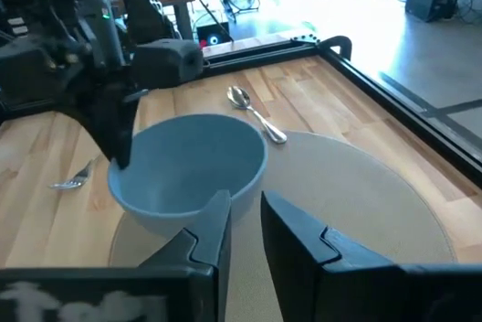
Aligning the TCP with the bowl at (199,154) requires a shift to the left.
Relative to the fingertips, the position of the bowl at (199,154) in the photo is higher.
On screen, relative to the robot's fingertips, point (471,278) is lower.
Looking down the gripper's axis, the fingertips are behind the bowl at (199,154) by 9 in.
